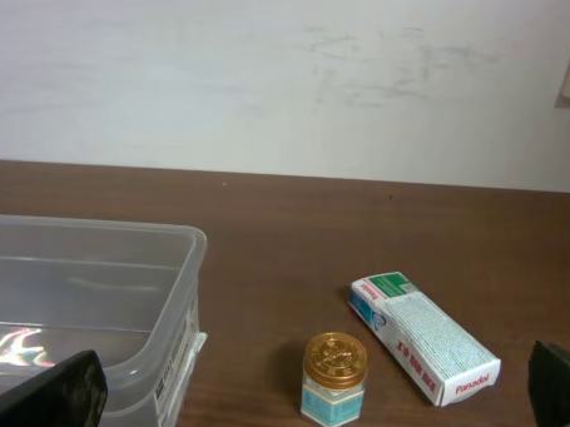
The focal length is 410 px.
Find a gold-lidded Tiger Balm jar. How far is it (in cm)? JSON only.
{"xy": [335, 361], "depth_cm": 24.9}
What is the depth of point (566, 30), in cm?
50.9
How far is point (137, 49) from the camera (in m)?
0.543
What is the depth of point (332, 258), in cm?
43.8
